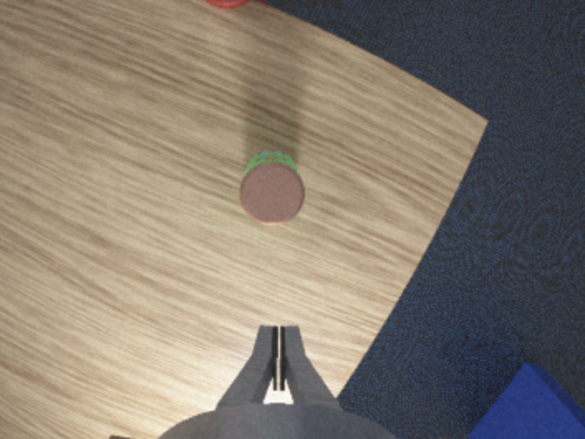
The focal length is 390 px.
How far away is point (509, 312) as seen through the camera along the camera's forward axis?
1.405 metres

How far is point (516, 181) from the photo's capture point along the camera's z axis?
125.2 centimetres

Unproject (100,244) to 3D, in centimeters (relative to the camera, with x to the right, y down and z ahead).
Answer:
(-27.6, 3.8, 51.9)

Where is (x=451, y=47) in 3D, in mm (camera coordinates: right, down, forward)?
(516, -550, 1113)

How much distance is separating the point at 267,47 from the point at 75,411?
0.711 meters

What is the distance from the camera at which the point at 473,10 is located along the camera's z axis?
1.079 meters

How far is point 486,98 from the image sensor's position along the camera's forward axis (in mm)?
1165

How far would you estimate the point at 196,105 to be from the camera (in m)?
0.475

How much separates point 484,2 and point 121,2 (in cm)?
117.2

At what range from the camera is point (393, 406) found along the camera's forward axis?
1.496 metres

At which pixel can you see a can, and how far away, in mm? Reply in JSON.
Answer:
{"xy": [272, 188], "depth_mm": 387}

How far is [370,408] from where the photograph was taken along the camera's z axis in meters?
1.489

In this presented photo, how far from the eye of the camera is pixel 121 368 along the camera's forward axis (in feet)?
1.903

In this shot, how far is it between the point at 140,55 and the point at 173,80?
58 mm
